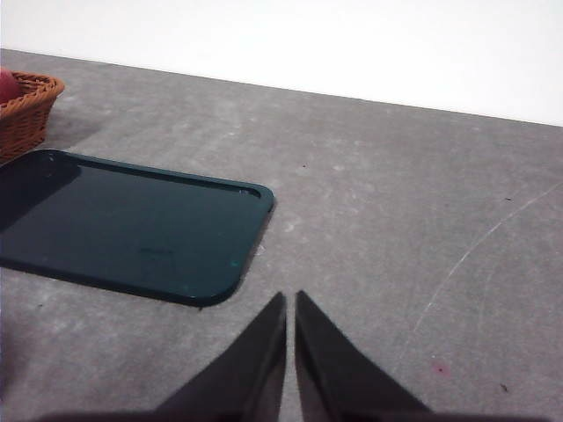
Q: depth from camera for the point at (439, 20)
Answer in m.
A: 0.611m
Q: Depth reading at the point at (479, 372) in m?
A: 0.244m
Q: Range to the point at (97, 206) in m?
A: 0.355m
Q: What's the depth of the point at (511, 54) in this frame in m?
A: 0.613m
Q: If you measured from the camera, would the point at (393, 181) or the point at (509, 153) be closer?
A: the point at (393, 181)
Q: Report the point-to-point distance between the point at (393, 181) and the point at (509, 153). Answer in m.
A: 0.208m
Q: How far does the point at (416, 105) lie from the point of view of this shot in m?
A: 0.681m
